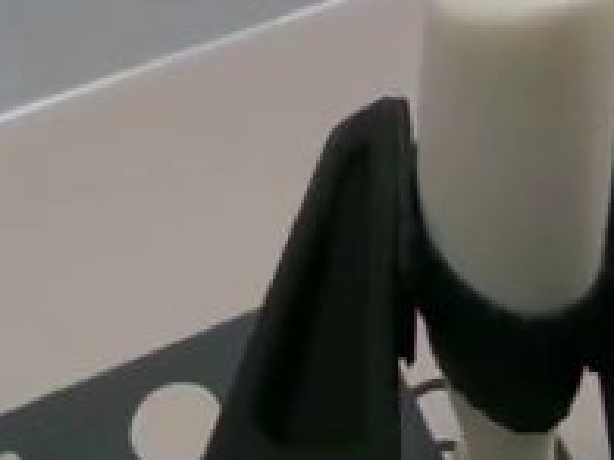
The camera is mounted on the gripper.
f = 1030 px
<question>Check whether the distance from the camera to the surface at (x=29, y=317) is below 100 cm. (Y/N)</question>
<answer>Y.</answer>
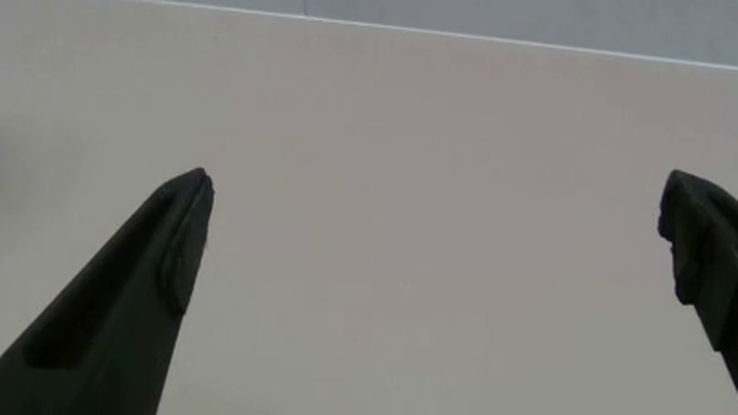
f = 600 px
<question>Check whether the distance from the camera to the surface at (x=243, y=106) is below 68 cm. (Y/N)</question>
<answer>Y.</answer>
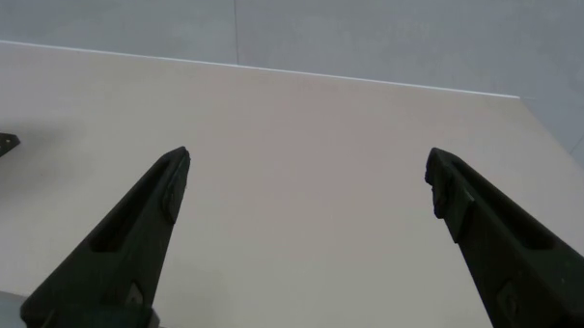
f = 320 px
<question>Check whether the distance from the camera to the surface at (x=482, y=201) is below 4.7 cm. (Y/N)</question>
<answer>N.</answer>
